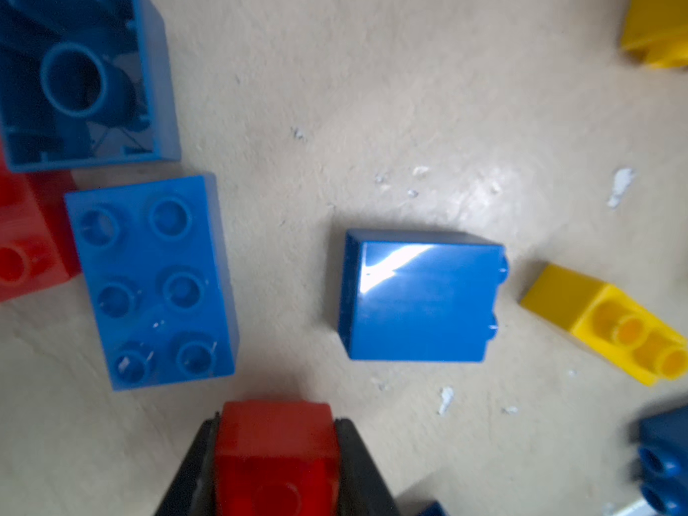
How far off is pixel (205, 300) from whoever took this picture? About 7.7cm
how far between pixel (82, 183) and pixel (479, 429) About 14.7cm
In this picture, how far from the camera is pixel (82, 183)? About 8.1cm
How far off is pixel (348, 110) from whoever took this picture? About 9.4cm
